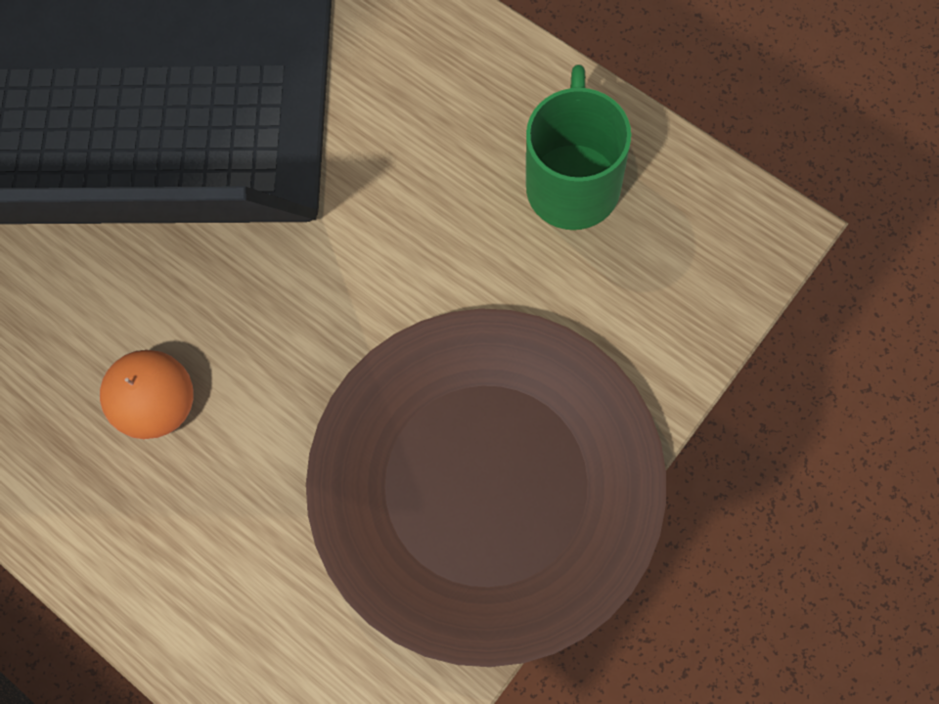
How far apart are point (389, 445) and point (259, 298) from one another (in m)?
0.155

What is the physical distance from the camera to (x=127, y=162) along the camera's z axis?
0.815m

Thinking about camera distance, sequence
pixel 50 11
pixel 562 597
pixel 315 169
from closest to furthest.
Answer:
pixel 562 597 → pixel 315 169 → pixel 50 11

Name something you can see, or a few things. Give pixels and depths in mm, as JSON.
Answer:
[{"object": "laptop", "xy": [161, 110], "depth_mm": 827}, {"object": "mug", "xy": [576, 149], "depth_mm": 808}]

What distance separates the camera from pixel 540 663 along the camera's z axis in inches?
53.71

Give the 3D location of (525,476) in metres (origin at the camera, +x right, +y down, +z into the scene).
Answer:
(0.040, 0.089, 0.735)

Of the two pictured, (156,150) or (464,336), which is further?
(156,150)

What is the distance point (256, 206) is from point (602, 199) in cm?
25.3

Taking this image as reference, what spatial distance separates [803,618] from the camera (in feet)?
4.475

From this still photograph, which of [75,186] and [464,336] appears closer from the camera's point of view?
[464,336]

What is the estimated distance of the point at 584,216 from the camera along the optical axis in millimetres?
770

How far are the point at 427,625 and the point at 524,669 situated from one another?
2.340 feet

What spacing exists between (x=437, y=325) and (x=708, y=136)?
0.264 metres

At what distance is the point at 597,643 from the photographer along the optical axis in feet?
4.488

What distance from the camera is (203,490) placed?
0.748 metres

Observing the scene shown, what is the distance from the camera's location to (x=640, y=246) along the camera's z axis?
0.786 meters

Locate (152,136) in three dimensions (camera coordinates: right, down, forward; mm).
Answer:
(-252, -171, 821)

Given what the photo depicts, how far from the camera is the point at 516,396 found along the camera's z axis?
0.753m
